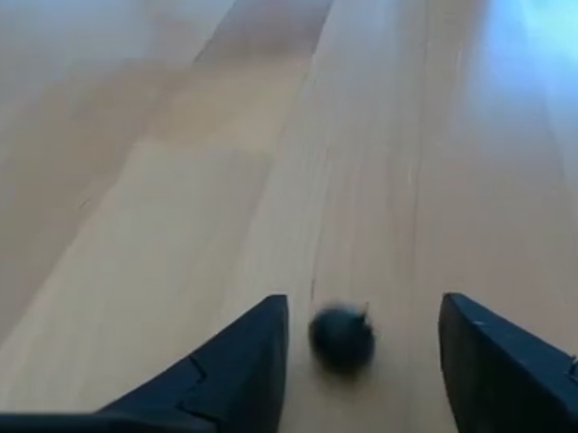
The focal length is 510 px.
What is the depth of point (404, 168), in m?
0.155
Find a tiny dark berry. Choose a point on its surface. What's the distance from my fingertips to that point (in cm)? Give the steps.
Where the fingertips would meet: pixel (368, 320), depth ~ 11.0 cm
Tiny dark berry: pixel (343, 338), depth ~ 10.9 cm
Ahead = object depth - fingertip depth = 10.9 - 11.0 = -0.1 cm
Right of the fingertips ~ -0.5 cm
Down from the fingertips ~ 0.4 cm
Straight-line distance = sqrt(ahead**2 + right**2 + down**2) = sqrt((-0.1)**2 + (-0.5)**2 + 0.4**2) = 0.6 cm
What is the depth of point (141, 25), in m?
0.213
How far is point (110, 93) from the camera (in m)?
0.178
